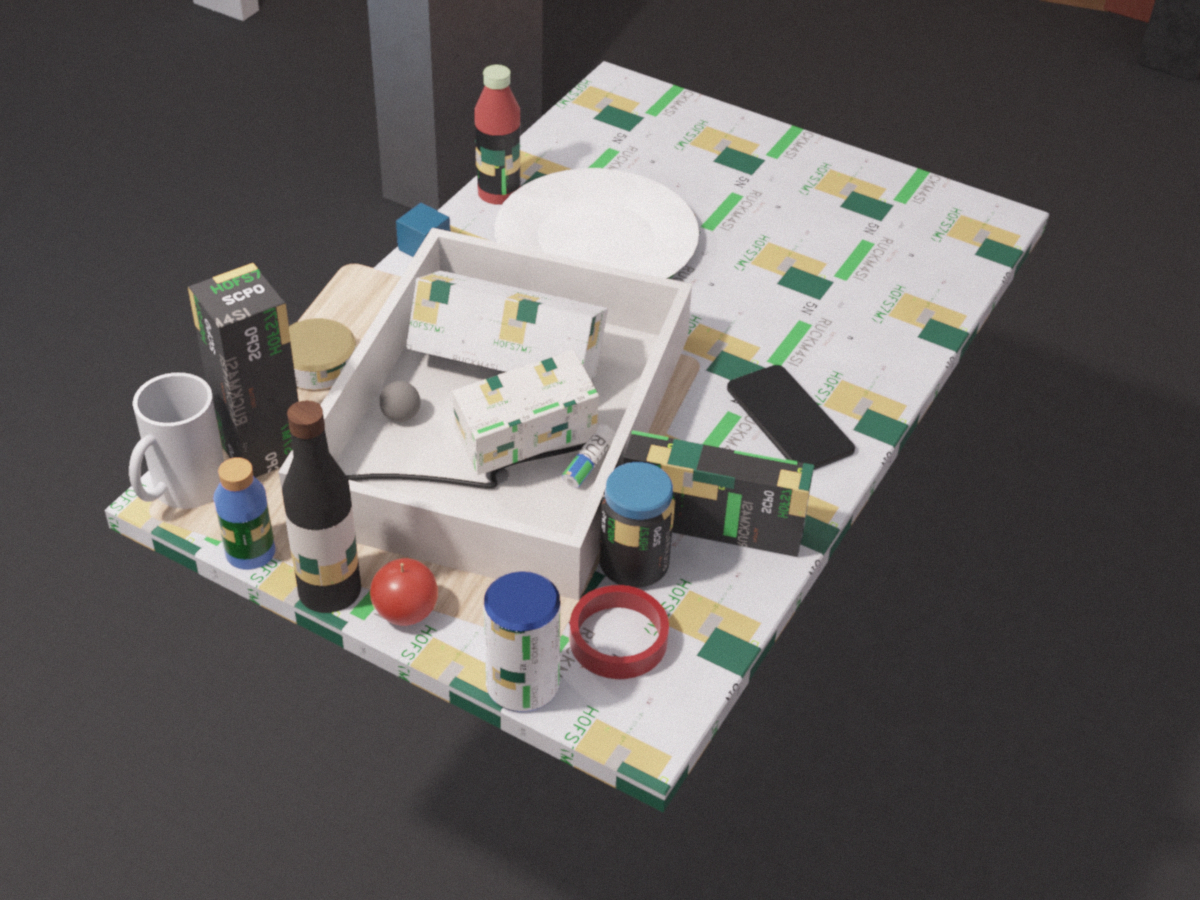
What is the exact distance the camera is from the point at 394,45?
9.866ft

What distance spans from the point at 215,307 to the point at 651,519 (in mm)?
450

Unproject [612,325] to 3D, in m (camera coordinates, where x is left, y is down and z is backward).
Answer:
(-0.014, -0.139, -1.836)

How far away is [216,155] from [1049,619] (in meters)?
1.900

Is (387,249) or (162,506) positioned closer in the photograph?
(162,506)

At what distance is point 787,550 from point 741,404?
0.690ft

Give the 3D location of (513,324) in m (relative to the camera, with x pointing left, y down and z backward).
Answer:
(0.090, -0.130, -1.710)

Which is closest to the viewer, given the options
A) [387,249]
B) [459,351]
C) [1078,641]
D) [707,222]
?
[459,351]

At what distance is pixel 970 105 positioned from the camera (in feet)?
11.746

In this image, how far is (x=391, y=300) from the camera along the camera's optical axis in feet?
5.724

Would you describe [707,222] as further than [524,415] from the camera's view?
Yes

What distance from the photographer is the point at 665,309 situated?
5.898 ft

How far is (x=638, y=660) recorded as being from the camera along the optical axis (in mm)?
1480

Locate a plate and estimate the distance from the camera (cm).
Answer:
(601, 220), 197.0 cm

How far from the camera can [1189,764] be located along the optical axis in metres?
2.380

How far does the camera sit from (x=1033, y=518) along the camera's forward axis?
271.6 cm

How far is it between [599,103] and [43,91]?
6.025ft

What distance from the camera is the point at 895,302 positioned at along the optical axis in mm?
1884
